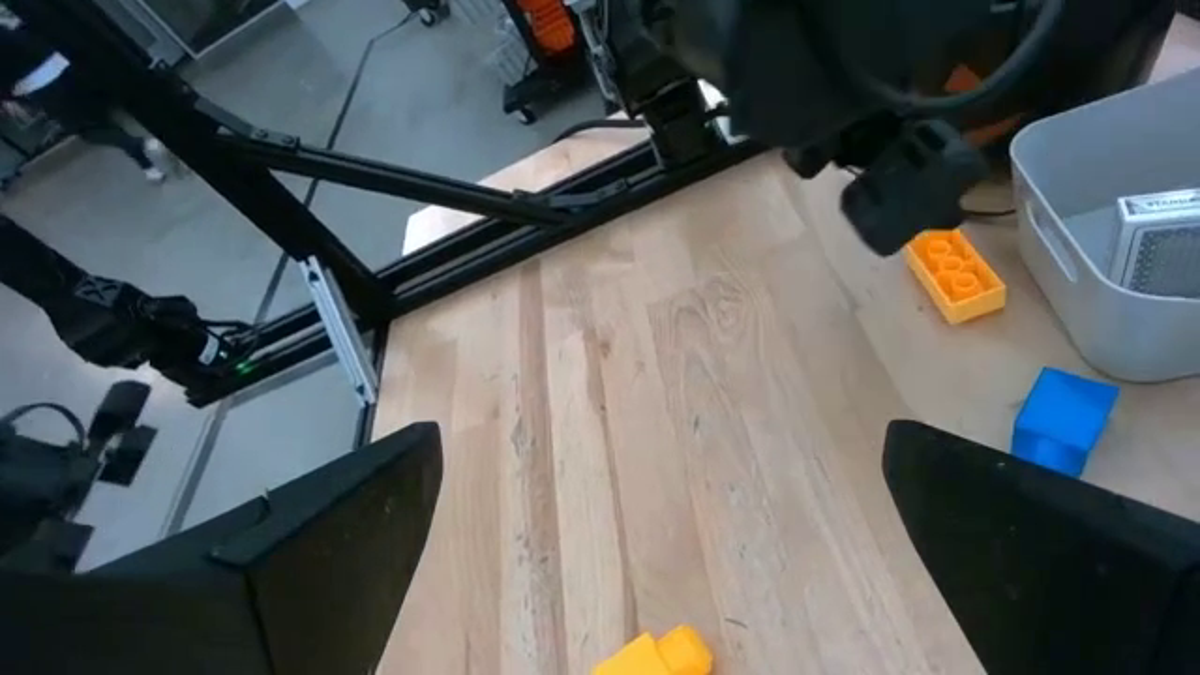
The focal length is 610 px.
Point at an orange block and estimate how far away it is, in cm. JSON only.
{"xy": [964, 287], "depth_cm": 37.2}
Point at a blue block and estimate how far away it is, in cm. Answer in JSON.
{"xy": [1069, 404], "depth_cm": 29.0}
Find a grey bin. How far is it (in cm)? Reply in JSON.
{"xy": [1110, 150], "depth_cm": 34.6}
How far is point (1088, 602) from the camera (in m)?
0.066
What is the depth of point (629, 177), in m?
0.608
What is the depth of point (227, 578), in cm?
5.6
